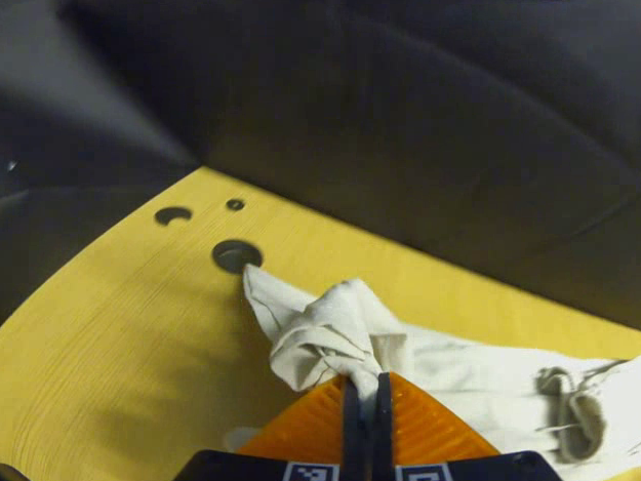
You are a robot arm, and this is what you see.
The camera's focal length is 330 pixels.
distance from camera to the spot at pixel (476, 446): 2.9 inches.
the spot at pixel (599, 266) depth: 12.1 inches.
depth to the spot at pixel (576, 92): 7.2 inches.
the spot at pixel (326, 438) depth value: 3.4 inches.
